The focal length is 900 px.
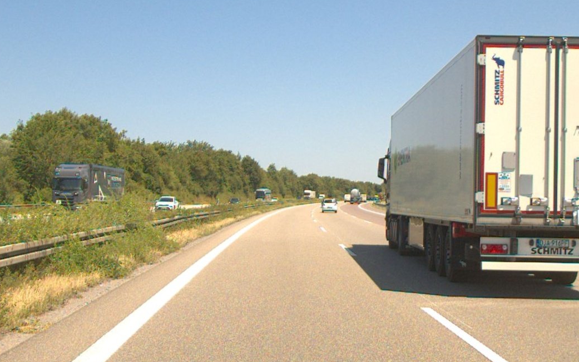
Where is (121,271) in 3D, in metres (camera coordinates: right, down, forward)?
(-3.18, 1.64, 17.00)

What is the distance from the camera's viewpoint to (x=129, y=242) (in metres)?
21.1

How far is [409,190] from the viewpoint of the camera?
76.8 feet

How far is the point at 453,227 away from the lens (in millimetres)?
17345

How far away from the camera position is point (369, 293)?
47.5 feet

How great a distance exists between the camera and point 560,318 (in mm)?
11796

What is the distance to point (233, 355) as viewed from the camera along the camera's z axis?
8618 mm

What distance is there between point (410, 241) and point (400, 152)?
3015mm

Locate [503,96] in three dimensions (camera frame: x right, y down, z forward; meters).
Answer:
(3.15, -1.19, 13.22)

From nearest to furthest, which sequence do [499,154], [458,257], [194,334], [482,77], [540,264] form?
[194,334], [499,154], [482,77], [540,264], [458,257]

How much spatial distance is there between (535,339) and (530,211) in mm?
3635

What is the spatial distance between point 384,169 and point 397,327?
60.8 ft

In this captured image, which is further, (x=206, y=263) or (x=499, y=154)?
(x=206, y=263)

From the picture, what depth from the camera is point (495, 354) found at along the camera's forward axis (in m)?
8.90

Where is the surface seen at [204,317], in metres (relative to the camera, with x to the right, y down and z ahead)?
(-1.08, 1.67, 11.44)

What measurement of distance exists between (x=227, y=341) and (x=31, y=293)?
3.78m

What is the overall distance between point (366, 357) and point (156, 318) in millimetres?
3542

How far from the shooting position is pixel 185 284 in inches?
610

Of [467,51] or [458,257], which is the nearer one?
[467,51]

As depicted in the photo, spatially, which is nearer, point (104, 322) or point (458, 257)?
point (104, 322)

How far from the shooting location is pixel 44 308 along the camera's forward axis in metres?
11.9

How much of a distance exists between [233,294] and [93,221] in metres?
6.50

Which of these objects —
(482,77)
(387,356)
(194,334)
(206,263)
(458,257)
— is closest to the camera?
(387,356)
